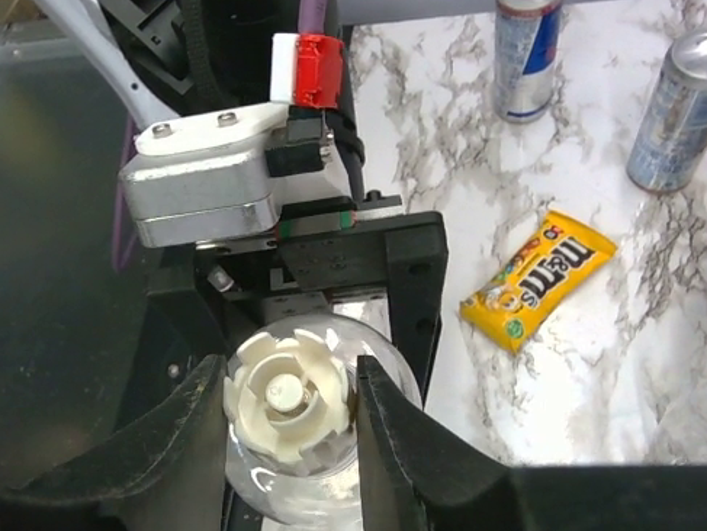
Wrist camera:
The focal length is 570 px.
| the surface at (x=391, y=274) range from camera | 20.8 cm |
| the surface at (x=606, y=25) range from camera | 61.0 cm |
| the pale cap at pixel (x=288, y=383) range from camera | 13.2 cm |
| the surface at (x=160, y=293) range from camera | 20.5 cm |
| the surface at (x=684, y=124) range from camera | 43.4 cm |
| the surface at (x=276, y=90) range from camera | 15.7 cm |
